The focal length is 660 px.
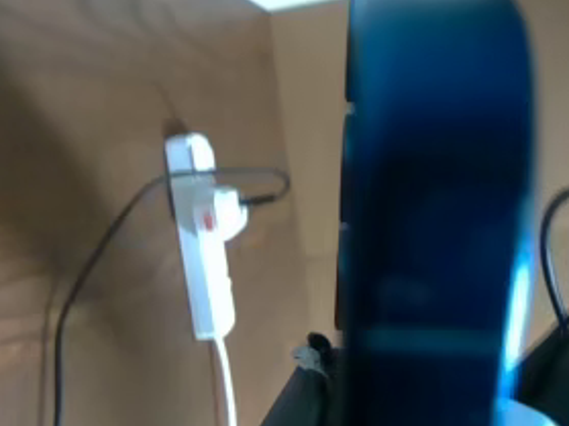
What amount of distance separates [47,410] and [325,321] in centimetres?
68.7

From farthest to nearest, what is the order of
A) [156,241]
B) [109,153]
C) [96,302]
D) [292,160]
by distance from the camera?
[292,160]
[156,241]
[109,153]
[96,302]

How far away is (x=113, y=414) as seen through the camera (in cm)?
54.6

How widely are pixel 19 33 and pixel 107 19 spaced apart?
12.6 centimetres

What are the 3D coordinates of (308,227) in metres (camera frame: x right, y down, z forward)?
(0.044, 0.022, 1.103)

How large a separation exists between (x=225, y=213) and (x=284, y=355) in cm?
36.3

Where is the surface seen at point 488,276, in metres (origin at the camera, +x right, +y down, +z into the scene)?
(0.017, 0.005, 0.052)

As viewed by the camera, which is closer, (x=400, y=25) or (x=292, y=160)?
(x=400, y=25)

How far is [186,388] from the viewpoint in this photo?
0.670m

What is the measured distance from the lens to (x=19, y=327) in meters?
0.457

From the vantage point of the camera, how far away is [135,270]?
0.602 metres

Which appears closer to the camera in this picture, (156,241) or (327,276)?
(156,241)

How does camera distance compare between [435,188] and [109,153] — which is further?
[109,153]

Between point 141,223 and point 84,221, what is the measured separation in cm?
8.7

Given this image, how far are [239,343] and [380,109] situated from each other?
77.8cm

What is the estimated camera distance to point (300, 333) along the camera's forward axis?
3.423 feet

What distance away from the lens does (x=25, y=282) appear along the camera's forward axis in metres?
0.467

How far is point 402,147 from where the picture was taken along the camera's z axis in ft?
0.167

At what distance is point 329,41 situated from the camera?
1056 mm

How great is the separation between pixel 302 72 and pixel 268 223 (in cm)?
27.3

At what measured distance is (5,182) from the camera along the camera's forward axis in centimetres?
45.7

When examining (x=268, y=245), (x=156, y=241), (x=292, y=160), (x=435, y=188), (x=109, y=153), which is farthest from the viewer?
(x=292, y=160)

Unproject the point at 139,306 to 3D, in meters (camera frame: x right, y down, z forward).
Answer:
(-0.122, 0.080, 0.603)
